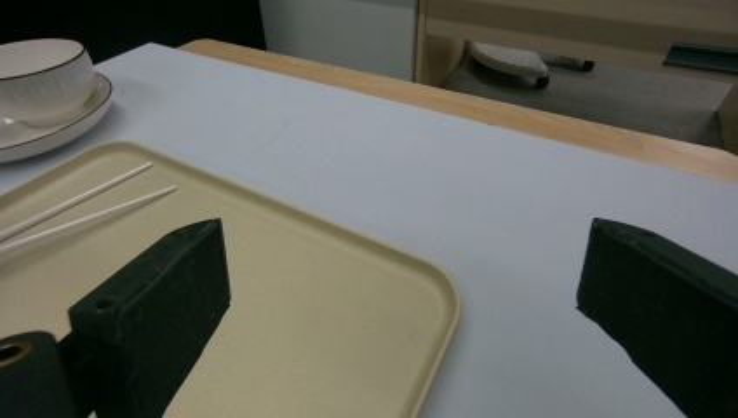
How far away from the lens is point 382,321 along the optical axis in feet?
0.762

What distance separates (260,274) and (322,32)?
1.455m

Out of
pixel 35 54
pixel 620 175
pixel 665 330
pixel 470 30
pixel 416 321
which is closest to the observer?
pixel 665 330

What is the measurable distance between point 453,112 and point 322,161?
180 mm

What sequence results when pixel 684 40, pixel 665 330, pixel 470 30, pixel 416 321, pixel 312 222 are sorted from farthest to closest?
pixel 470 30, pixel 684 40, pixel 312 222, pixel 416 321, pixel 665 330

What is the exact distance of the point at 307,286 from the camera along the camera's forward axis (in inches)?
9.91

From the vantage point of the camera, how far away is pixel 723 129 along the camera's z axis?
1341 mm

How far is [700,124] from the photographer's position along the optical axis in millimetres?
1384

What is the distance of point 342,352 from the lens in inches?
8.59

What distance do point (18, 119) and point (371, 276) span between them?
1.292 ft

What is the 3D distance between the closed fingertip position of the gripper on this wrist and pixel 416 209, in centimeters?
19.7

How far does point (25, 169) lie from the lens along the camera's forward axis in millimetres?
355

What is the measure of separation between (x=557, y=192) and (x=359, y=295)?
0.195 meters

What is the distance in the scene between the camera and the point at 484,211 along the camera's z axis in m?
0.303

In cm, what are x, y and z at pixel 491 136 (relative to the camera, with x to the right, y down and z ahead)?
(12.6, -7.4, 38.3)

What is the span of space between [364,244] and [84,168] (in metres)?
0.284

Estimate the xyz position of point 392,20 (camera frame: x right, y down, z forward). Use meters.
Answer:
(0.090, -0.685, 1.356)

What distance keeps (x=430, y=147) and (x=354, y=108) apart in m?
0.110

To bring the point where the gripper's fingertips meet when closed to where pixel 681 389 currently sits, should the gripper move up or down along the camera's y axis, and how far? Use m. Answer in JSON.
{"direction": "down", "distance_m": 0.027}

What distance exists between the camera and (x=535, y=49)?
1.203 meters

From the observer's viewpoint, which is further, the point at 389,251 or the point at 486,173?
the point at 486,173

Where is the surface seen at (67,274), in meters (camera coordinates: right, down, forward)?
(-0.211, 0.045, 0.264)

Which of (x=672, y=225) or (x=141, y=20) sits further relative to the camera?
(x=141, y=20)

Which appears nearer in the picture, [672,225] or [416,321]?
[416,321]

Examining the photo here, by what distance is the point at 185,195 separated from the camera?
1.052 feet

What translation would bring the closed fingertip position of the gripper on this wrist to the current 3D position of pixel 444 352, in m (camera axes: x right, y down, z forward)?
(0.036, 0.074, 0.106)

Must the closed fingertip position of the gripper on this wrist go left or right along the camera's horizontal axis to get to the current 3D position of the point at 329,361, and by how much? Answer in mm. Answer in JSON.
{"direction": "left", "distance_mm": 30}
